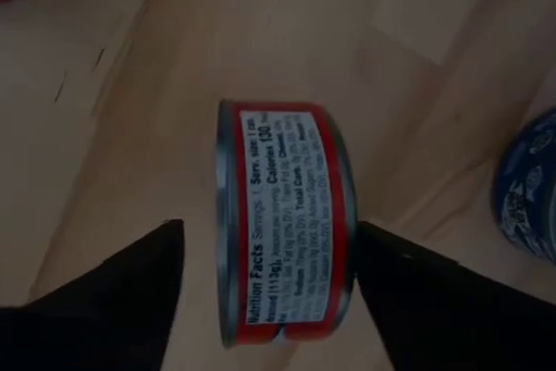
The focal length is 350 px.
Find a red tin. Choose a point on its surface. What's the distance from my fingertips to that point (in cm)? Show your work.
Where the fingertips would meet: pixel (273, 240), depth: about 11.0 cm
Red tin: pixel (287, 219), depth: about 8.8 cm
Ahead = object depth - fingertip depth = 8.8 - 11.0 = -2.2 cm
Right of the fingertips: about 0.2 cm
Down from the fingertips: about -0.9 cm
Total distance = sqrt(ahead^2 + right^2 + down^2) = sqrt((-2.2)^2 + 0.2^2 + (-0.9)^2) = 2.4 cm
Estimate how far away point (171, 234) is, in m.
0.093
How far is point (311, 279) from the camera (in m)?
0.090
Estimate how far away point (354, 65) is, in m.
0.162
